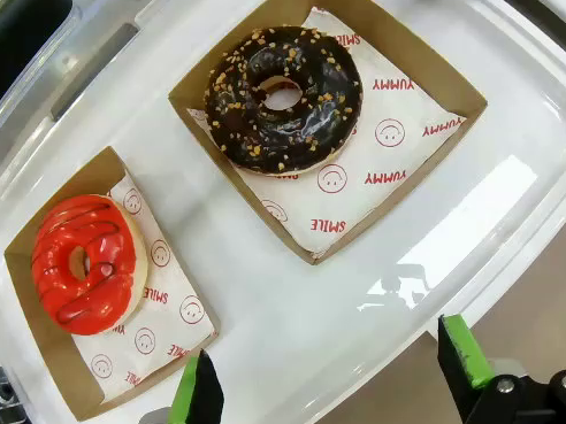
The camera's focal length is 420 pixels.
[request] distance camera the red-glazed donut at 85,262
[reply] Approximately 25 cm.
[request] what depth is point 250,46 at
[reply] Approximately 23 cm.
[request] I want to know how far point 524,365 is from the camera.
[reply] Approximately 21 cm.
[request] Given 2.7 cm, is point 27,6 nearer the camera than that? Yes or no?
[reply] No.
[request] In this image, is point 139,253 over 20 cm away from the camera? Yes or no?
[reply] Yes.
